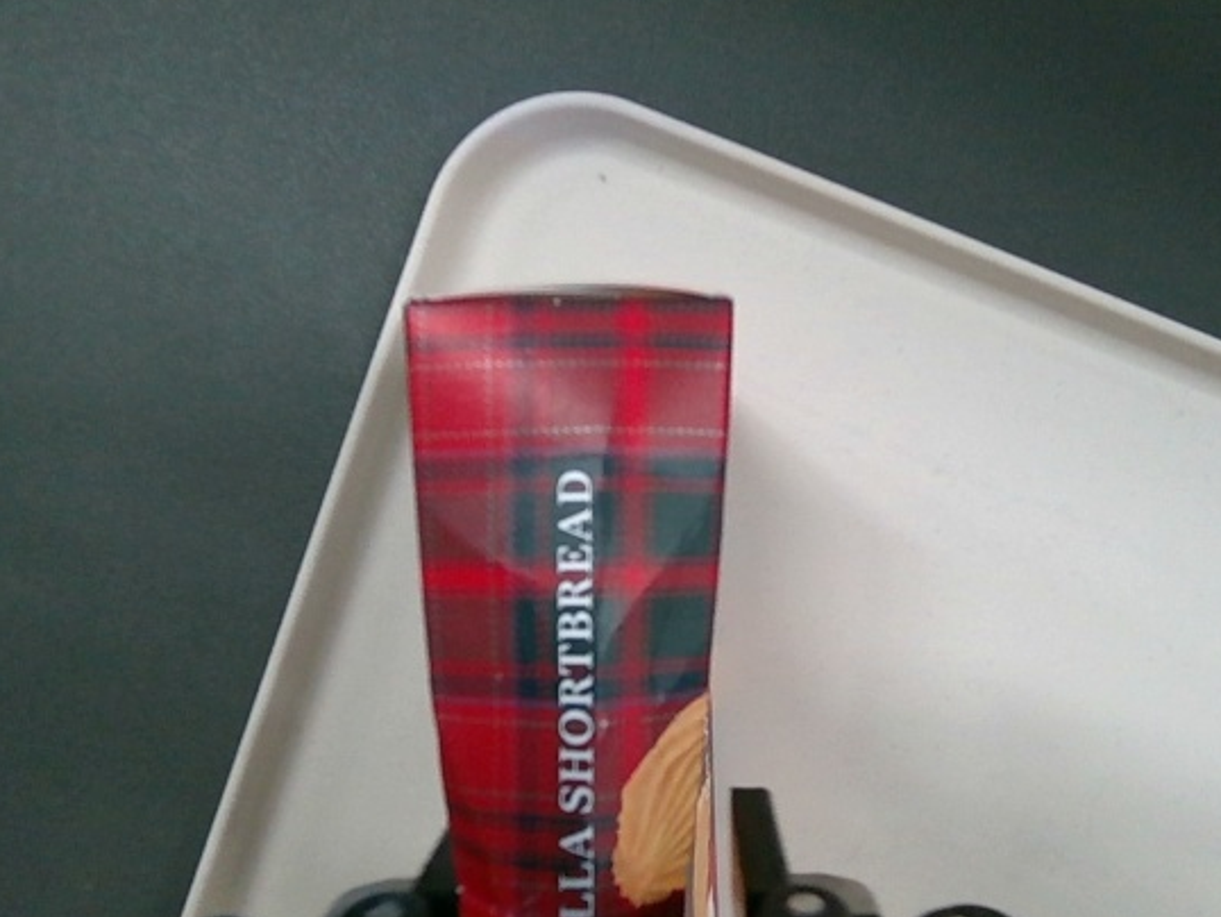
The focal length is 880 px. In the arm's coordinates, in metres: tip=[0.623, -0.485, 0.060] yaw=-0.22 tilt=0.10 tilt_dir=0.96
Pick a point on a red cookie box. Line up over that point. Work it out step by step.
Red cookie box: pixel (573, 666)
Spot straight below the gripper: (608, 822)
Gap right in the image ≈ -0.002 m
Gap up in the image ≈ 0.042 m
Image right, in the arm's axes = (cos(yaw), sin(yaw)) = (cos(-0.22), sin(-0.22)) = (0.976, -0.218)
Image up, in the arm's axes = (-sin(yaw), cos(yaw)) = (0.218, 0.976)
Move = gap right · image right + gap up · image up = -0.002 · (0.976, -0.218) + 0.042 · (0.218, 0.976) = (0.007, 0.041) m
New position = tip + move = (0.623, -0.485) + (0.007, 0.041) = (0.630, -0.444) m
Distance to move = √(0.007² + 0.041²) = 0.042 m
Already lined up (within 0.02 m)? 0.042 ≥ 0.02, so no
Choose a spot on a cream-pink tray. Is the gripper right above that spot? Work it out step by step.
Cream-pink tray: pixel (1031, 554)
Spot straight below the gripper: (608, 822)
Gap right in the image ≈ 0.101 m
Gap up in the image ≈ 0.045 m
Image right, in the arm's axes = (cos(yaw), sin(yaw)) = (cos(-0.22), sin(-0.22)) = (0.976, -0.218)
Image up, in the arm's axes = (-sin(yaw), cos(yaw)) = (0.218, 0.976)
Move = gap right · image right + gap up · image up = 0.101 · (0.976, -0.218) + 0.045 · (0.218, 0.976) = (0.108, 0.022) m
New position = tip + move = (0.623, -0.485) + (0.108, 0.022) = (0.731, -0.463) m
Distance to move = √(0.108² + 0.022²) = 0.110 m
Lined up (within 0.02 m)? 0.110 ≥ 0.02, so no
